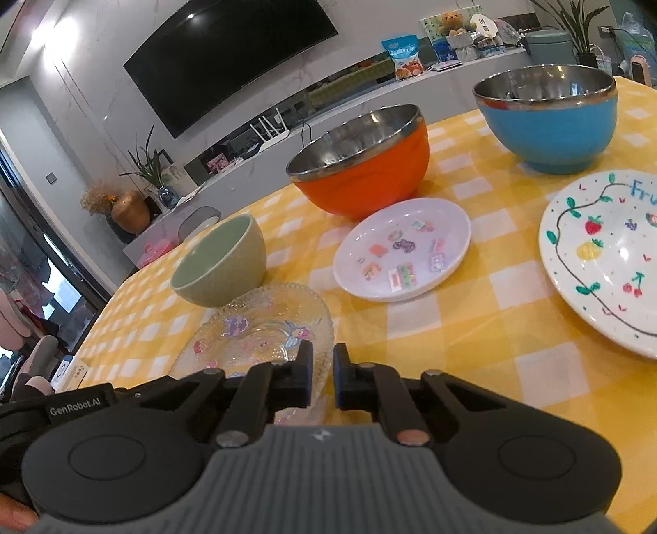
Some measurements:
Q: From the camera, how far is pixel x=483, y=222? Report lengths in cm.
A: ~18.0 centimetres
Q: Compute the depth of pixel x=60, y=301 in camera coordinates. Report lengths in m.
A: ~2.017 metres
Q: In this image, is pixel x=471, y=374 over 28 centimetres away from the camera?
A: Nope
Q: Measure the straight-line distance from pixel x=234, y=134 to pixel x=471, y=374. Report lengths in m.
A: ~1.895 metres
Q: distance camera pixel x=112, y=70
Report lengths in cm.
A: ~132.4 centimetres
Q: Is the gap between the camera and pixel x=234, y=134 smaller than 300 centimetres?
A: Yep
